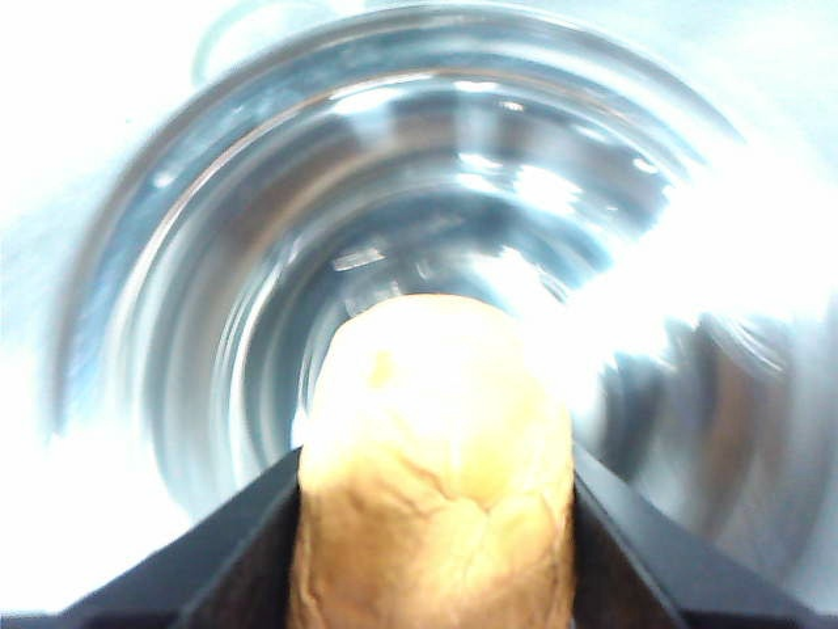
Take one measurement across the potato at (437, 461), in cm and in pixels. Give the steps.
Real span ≈ 4.7 cm
Opposite edges: (300, 461), (572, 461)
Apparent span = 572 − 300 = 272 px
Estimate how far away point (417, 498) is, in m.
0.091
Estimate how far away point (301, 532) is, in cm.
9.8
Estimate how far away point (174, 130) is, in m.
0.198
